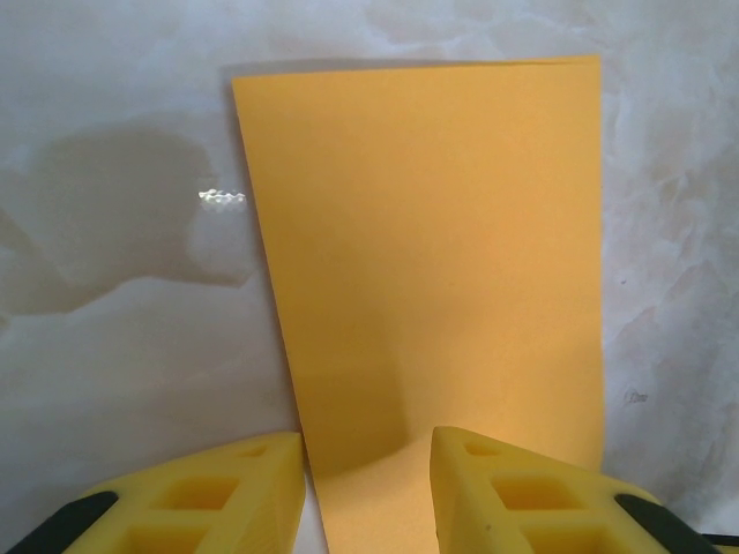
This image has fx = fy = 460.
Q: What's the straight distance from point x=442, y=314 over to point x=631, y=191? [centimeters] Reply in plain English.
A: That's roughly 7.3 cm.
Q: What's the straight distance from point x=723, y=330 over to point x=432, y=126? [centimeters] Reply in plain English.
A: That's roughly 15.6 cm.
Q: What's the straight distance from point x=416, y=272 over to point x=657, y=504? [centimeters] Reply in plain English.
A: That's roughly 5.6 cm.
Q: Point x=723, y=330 and point x=657, y=504: which is further from the camera? Reply in plain English.
A: That would be point x=723, y=330.
Q: Could you check which is nearer to the camera, point x=631, y=191 or point x=416, y=272? Reply in plain English.
A: It's point x=416, y=272.
Q: Which would the camera see as farther away: point x=74, y=246 or point x=442, y=314? Reply in plain English.
A: I'd go with point x=442, y=314.
Q: Depth to point x=432, y=126, please. [centimeters] Reply in plain English.
A: Depth: 9.3 cm.
